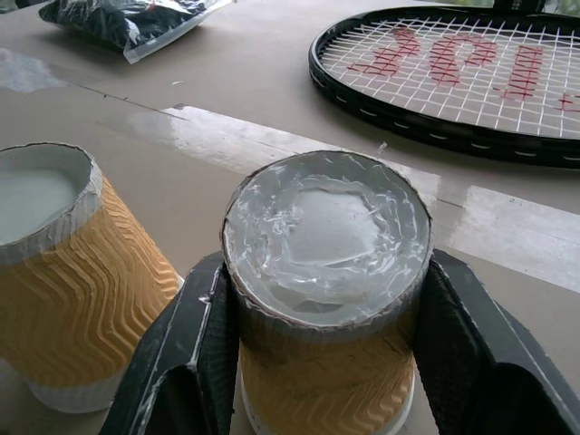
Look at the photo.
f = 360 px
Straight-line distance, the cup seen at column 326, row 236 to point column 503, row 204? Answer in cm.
Roughly 14.9 cm.
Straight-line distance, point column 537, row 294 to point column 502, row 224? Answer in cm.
Roughly 4.1 cm.
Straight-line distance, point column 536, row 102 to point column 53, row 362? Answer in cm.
Roughly 30.3 cm.
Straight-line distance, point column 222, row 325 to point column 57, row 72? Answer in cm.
Roughly 39.6 cm.
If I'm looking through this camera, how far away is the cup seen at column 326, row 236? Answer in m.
0.083 m.
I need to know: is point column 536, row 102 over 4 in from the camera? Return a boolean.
True
